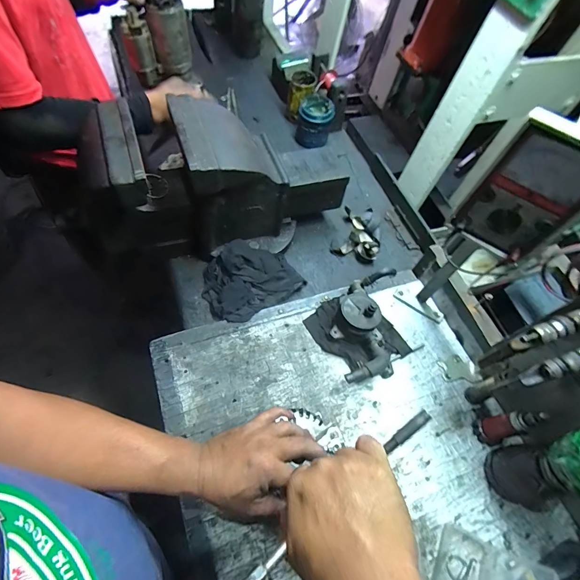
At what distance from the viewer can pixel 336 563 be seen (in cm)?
25.0

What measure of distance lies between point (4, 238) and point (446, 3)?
1.906m

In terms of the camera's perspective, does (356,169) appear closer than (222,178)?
No

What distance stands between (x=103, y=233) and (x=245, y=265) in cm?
27.8

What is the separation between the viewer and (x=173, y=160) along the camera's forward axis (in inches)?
36.24

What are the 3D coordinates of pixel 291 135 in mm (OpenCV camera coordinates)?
(1, -461, 1063)

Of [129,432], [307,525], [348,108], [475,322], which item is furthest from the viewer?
[348,108]

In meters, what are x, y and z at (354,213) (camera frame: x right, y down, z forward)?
(0.161, -0.193, 0.910)

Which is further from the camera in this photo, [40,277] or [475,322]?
[40,277]

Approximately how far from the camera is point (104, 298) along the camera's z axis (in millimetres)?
1567

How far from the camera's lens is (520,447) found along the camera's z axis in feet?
1.853

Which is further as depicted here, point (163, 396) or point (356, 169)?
point (356, 169)

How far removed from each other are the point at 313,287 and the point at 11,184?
62.47 inches

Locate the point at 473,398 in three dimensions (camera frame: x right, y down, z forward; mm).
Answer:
(333, 198, 655)

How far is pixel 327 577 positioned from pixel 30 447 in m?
0.286

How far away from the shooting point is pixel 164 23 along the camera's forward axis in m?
0.768

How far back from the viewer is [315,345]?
0.679m

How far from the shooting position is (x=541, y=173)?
44.9 centimetres

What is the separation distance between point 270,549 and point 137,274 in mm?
1328

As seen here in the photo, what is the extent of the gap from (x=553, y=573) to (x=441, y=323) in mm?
411

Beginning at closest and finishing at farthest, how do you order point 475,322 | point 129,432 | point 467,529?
point 129,432
point 467,529
point 475,322

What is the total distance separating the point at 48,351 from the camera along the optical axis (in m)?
1.567

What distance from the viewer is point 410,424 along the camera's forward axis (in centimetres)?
31.2
